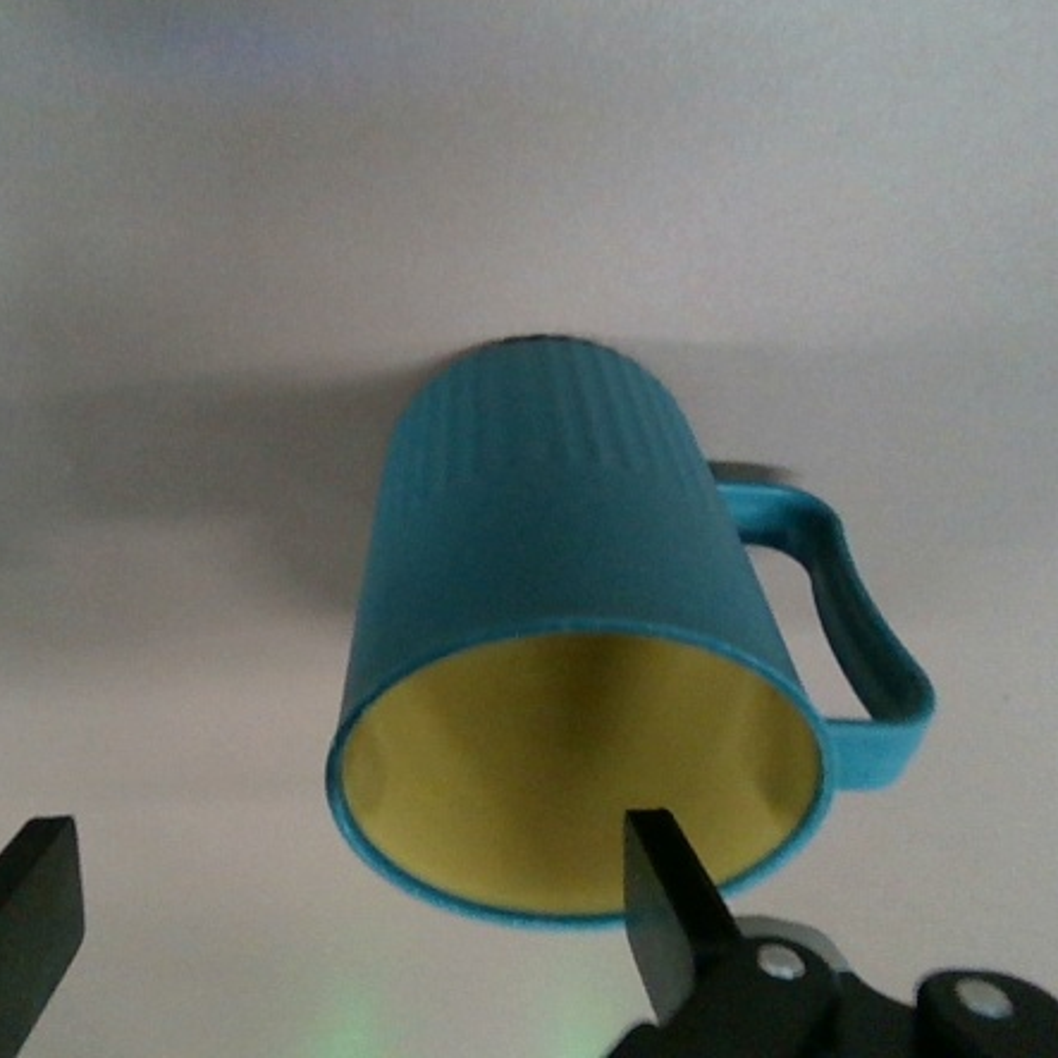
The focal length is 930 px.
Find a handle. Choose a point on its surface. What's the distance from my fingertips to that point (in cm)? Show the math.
Where the fingertips would meet: pixel (355, 825), depth ≈ 16.4 cm
Handle: pixel (779, 519), depth ≈ 22.2 cm
Ahead = object depth - fingertip depth = 22.2 - 16.4 = 5.8 cm
Right of the fingertips ≈ 9.8 cm
Down from the fingertips ≈ -5.2 cm
Distance = √(ahead² + right² + down²) = √(5.8² + 9.8² + (-5.2)²) = 12.5 cm
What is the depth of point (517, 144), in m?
0.182
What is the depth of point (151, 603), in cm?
25.6
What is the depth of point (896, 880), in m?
0.314
